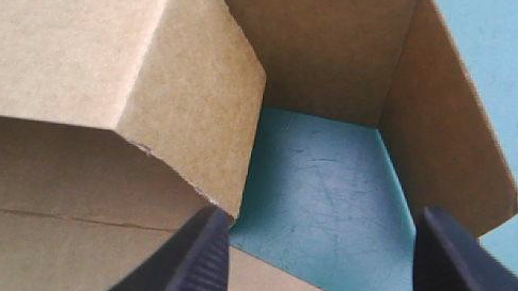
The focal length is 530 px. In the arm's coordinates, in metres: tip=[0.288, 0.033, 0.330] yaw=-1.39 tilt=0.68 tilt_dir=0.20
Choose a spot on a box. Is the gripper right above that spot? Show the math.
Box: pixel (124, 152)
Going straight down, the gripper lands at: (316, 268)
Gap right in the image ≈ -0.138 m
Gap up in the image ≈ 0.075 m
Image right, in the arm's axes = (cos(yaw), sin(yaw)) = (cos(-1.39), sin(-1.39)) = (0.180, -0.984)
Image up, in the arm's axes = (-sin(yaw), cos(yaw)) = (0.984, 0.180)
Move = gap right * image right + gap up * image up = -0.138 * (0.180, -0.984) + 0.075 * (0.984, 0.180) = (0.049, 0.149) m
New position = tip + move = (0.288, 0.033) + (0.049, 0.149) = (0.337, 0.182) m
Distance to move = sqrt(0.049^2 + 0.149^2) = 0.157 m
Lined up (within 0.02 m)? 0.157 >= 0.02, so no
